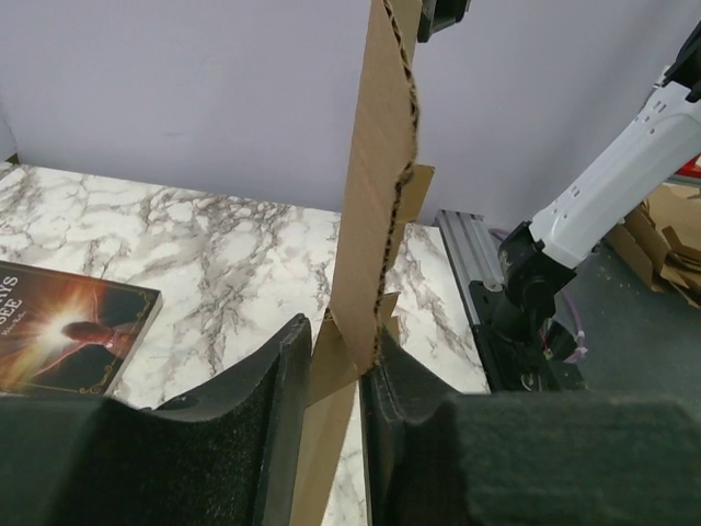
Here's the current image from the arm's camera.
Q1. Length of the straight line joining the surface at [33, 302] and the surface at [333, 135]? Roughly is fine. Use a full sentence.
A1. The vector from the surface at [33, 302] to the surface at [333, 135] has a length of 477 millimetres.

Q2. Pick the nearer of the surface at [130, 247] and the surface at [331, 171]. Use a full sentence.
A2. Between the surface at [130, 247] and the surface at [331, 171], the one that comes first in depth is the surface at [130, 247].

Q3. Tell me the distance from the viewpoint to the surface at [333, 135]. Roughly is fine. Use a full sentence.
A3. Measured from the camera, the surface at [333, 135] is 711 millimetres away.

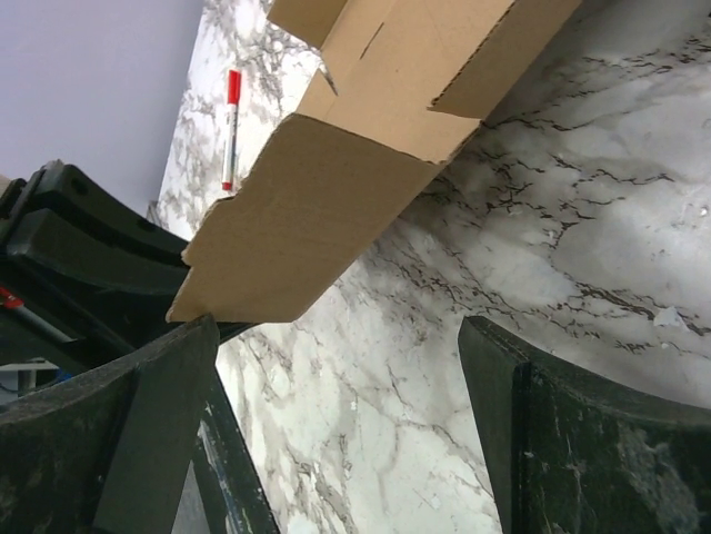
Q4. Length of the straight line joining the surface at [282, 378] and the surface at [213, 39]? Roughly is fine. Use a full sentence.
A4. The vector from the surface at [282, 378] to the surface at [213, 39] has a length of 486 millimetres.

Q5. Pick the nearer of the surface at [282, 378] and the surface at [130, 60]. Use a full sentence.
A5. Between the surface at [282, 378] and the surface at [130, 60], the one that comes first in depth is the surface at [282, 378].

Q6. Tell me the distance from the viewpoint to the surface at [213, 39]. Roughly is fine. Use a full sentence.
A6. Measured from the camera, the surface at [213, 39] is 597 millimetres away.

